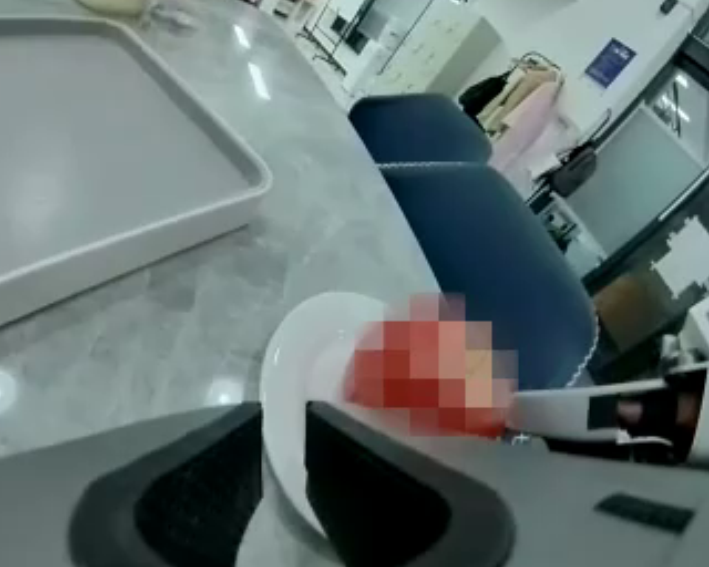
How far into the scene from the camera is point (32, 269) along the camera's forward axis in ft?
0.284

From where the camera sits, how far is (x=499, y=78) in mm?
2810

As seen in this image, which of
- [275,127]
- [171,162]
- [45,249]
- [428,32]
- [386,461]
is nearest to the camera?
[386,461]

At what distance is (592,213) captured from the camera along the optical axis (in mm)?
2964

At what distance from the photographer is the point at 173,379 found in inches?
5.26

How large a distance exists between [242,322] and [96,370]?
7.9 cm

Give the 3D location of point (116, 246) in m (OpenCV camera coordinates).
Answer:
(-0.101, -0.014, 0.119)

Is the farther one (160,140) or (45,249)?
(160,140)

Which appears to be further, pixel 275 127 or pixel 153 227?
pixel 275 127

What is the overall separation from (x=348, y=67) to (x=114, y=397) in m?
5.719

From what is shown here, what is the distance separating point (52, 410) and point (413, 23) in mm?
5238

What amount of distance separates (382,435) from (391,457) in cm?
1.2

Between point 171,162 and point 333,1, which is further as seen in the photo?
point 333,1

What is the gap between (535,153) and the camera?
2.890 meters

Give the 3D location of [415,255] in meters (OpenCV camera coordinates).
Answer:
(0.063, -0.028, 0.346)

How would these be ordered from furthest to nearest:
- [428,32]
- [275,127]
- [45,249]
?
[428,32], [275,127], [45,249]

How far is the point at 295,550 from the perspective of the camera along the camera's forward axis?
127 mm

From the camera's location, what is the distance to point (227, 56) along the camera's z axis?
37.9 cm

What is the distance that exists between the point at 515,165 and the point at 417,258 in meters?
3.286

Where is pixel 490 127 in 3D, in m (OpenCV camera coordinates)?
(1.291, -1.383, 2.849)

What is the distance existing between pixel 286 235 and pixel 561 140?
3375mm

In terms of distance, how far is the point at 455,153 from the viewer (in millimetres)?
694

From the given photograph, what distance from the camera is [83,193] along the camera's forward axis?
0.135 m
